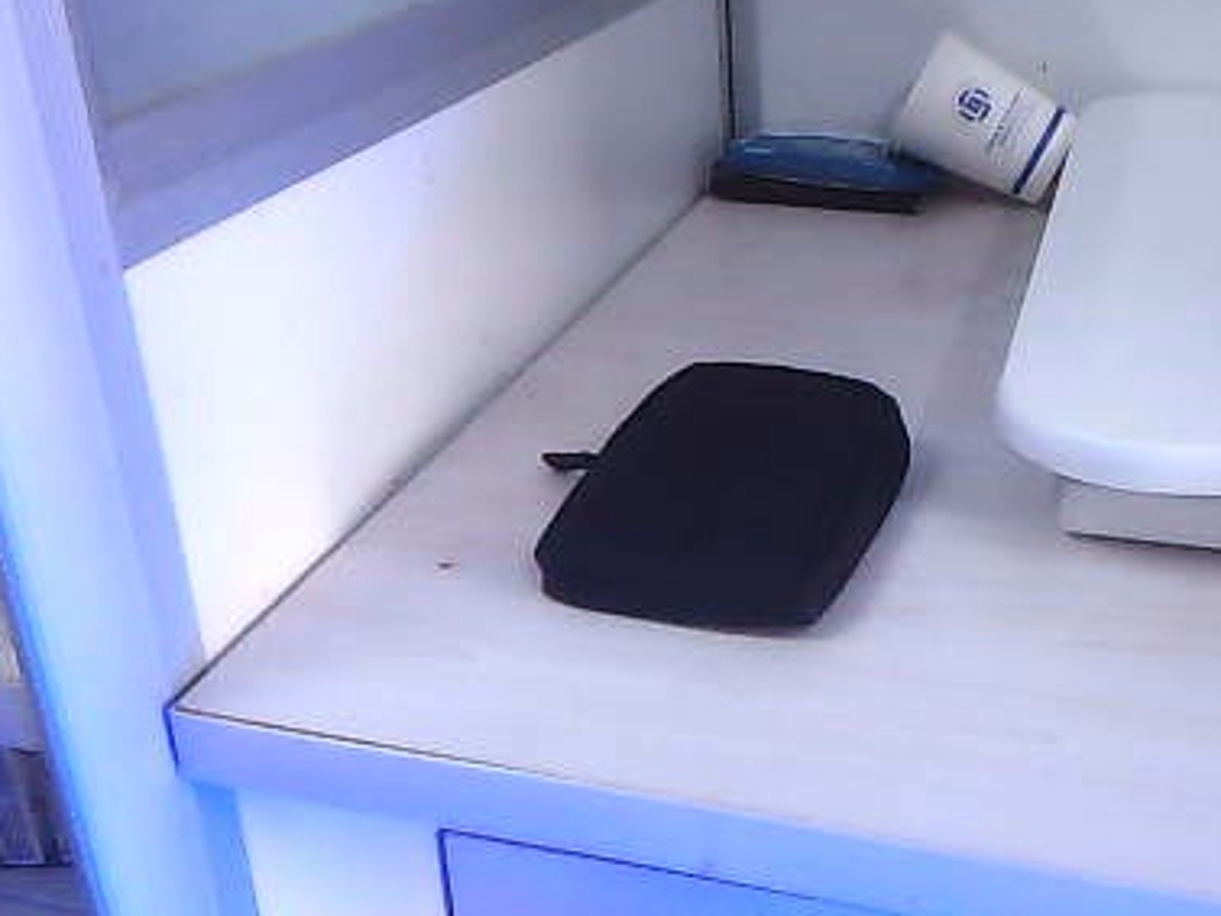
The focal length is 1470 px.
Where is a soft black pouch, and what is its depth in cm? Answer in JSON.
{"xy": [730, 506], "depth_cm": 49.2}
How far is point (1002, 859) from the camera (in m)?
0.377
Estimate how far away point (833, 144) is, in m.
0.889
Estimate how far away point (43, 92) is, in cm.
35.9
